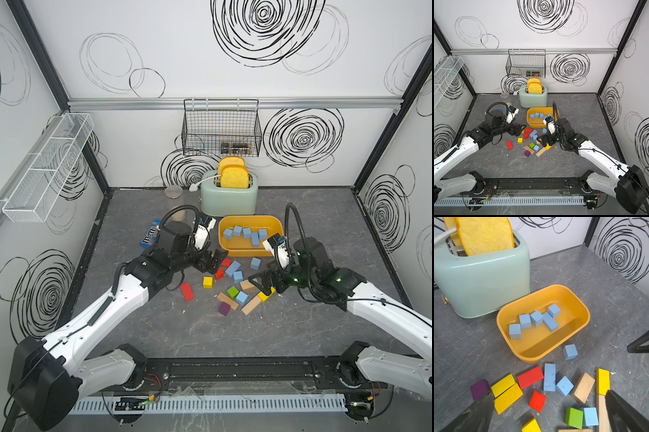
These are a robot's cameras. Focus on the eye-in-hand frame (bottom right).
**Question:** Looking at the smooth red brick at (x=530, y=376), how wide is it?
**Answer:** 3.1 cm or so.

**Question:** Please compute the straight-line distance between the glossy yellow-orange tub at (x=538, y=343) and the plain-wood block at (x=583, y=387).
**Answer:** ~15.6 cm

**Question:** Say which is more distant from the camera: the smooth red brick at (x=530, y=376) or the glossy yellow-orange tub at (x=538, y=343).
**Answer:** My answer is the glossy yellow-orange tub.

